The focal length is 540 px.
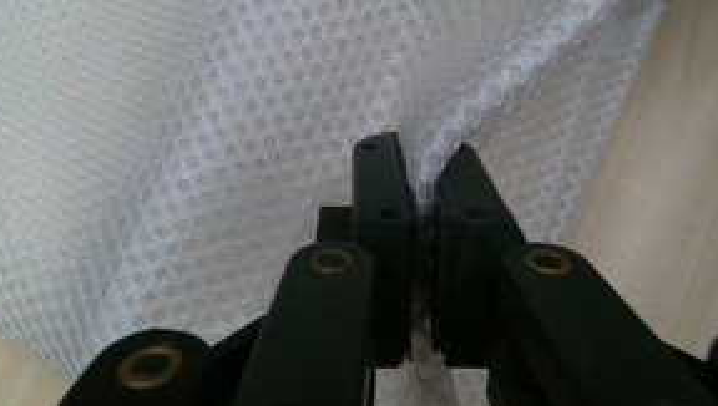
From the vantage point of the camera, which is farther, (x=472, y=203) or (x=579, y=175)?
(x=579, y=175)

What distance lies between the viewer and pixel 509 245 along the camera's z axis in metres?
0.080

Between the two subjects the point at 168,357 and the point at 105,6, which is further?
the point at 105,6

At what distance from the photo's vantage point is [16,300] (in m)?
0.134

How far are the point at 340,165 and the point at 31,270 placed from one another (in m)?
0.081

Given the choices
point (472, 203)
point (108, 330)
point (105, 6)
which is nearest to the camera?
point (472, 203)

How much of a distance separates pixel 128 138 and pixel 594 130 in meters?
0.122

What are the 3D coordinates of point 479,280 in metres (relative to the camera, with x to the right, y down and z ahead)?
(0.018, 0.012, 0.081)

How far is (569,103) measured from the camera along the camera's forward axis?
0.439 ft

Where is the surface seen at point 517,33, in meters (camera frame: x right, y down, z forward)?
(0.030, -0.032, 0.101)

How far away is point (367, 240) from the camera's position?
8.2 centimetres

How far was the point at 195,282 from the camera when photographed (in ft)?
0.413

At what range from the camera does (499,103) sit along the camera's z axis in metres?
0.099

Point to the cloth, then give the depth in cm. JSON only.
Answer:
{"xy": [220, 68], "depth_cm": 12.8}

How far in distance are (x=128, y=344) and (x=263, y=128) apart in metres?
0.072

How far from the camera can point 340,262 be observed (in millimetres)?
77

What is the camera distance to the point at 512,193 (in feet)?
0.419

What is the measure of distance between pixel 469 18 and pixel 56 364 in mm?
125
